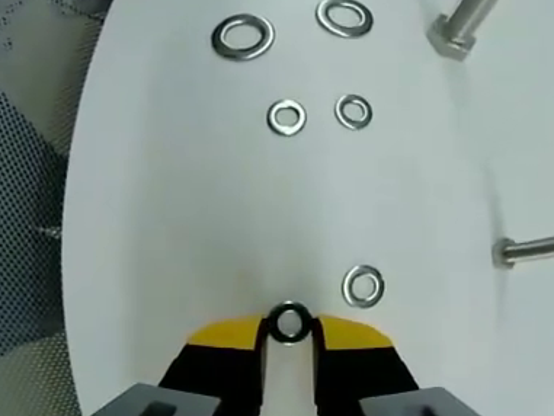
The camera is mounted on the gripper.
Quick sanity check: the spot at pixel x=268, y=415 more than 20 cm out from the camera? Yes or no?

No

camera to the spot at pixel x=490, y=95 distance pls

Approx. 15.1 cm

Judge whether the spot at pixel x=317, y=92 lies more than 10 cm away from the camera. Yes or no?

Yes

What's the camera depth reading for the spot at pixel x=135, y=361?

Approx. 11.9 cm

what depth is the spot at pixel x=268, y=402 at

Approx. 11.8 cm

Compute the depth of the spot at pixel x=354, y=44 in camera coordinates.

Approx. 15.3 cm

